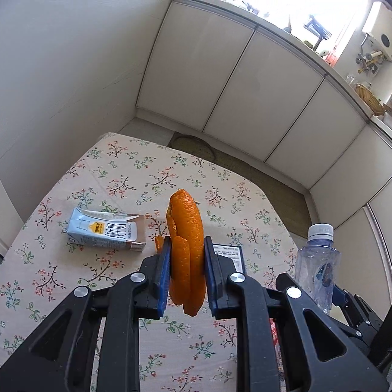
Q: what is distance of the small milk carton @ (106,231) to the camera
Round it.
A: about 25 centimeters
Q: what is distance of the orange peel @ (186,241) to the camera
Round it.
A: about 10 centimeters
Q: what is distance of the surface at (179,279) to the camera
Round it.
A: about 10 centimeters
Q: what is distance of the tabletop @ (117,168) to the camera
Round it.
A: about 36 centimeters
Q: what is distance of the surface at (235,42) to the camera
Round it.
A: about 60 centimeters
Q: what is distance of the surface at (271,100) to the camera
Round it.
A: about 77 centimeters
